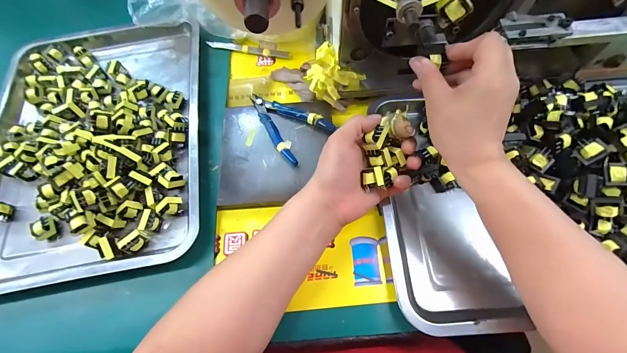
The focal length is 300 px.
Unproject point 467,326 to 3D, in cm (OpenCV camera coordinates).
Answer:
(14.8, 14.4, 29.0)

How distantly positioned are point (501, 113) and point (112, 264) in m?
0.406

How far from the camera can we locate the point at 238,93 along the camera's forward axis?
443 mm

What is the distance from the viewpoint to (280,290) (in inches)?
10.77

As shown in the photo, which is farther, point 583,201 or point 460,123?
point 583,201

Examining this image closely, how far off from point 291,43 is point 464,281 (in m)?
0.404

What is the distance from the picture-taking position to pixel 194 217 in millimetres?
335

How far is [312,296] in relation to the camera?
31.4 centimetres

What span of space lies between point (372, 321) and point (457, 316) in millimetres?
82

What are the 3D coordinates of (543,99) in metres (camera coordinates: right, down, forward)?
(0.246, -0.082, 0.323)

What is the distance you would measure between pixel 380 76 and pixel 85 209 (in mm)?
378

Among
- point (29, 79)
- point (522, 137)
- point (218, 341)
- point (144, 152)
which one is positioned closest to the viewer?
point (218, 341)

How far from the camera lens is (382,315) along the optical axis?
1.033ft

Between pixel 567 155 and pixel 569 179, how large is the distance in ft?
0.087

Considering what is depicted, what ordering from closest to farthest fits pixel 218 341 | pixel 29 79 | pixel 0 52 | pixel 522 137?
1. pixel 218 341
2. pixel 522 137
3. pixel 29 79
4. pixel 0 52

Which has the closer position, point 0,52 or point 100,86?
point 100,86

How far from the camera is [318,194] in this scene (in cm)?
28.5

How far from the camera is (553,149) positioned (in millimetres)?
325

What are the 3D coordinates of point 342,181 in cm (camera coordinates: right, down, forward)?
(2.8, 0.5, 28.8)

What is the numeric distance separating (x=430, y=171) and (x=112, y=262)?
0.373m

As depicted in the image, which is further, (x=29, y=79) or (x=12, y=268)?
(x=29, y=79)

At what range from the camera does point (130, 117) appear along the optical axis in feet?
1.270

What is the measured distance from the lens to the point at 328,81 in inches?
15.05
